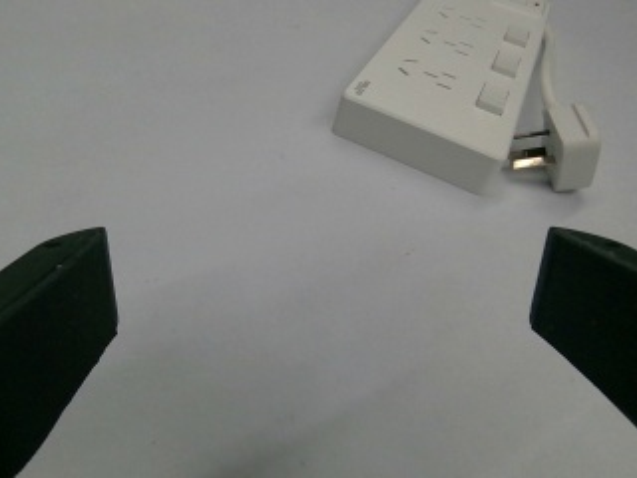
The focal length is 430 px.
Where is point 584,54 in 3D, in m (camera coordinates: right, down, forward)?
(0.204, -0.142, 0.343)

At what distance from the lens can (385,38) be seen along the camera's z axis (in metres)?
0.314

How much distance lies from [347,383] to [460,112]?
150 millimetres

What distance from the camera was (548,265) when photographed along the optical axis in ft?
0.302

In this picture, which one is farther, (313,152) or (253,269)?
(313,152)

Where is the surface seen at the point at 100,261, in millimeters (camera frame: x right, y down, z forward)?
(-43, 4, 82)

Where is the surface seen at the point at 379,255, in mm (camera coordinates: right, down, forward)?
(26, 7, 190)

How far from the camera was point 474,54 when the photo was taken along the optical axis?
0.265 meters

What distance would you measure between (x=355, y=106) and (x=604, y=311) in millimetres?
165

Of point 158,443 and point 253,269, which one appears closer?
point 158,443

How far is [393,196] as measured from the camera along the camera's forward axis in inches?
8.43

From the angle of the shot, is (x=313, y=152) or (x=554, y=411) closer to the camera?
(x=554, y=411)

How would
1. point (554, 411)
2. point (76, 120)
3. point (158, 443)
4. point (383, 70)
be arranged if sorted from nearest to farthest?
point (158, 443)
point (554, 411)
point (76, 120)
point (383, 70)

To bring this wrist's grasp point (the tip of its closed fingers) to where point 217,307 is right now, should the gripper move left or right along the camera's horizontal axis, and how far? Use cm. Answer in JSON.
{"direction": "left", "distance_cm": 4.2}

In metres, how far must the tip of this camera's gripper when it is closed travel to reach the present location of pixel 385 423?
0.072

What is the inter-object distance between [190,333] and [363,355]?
0.209 feet

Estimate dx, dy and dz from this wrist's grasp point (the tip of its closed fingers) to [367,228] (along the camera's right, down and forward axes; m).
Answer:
(0.018, -0.007, 0.087)

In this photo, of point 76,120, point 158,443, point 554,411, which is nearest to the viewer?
point 158,443

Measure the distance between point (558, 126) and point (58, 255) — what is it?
227 mm

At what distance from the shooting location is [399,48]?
257 mm

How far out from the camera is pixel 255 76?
259 millimetres

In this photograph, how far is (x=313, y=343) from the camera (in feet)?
0.525

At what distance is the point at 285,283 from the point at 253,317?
20 millimetres

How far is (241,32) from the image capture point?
28.8 centimetres

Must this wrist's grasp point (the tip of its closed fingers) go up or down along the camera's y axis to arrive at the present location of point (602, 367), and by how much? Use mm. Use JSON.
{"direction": "down", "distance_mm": 22}

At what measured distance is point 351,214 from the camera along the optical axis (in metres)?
0.202

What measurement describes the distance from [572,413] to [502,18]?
0.260m
